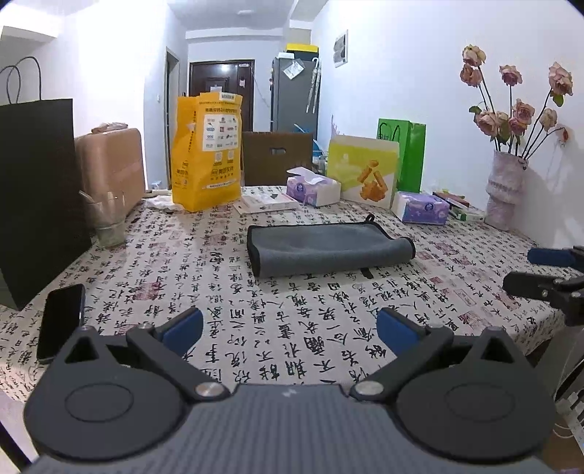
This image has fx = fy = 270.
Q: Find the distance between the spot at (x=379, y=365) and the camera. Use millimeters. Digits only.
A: 263
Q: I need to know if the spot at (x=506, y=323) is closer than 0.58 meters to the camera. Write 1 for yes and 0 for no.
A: 1
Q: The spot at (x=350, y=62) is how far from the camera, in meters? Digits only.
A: 1.938
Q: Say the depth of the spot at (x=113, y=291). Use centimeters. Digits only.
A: 35.2
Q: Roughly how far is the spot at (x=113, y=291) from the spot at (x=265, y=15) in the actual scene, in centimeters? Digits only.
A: 437.0
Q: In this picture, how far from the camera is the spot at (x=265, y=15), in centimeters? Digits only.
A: 299.6
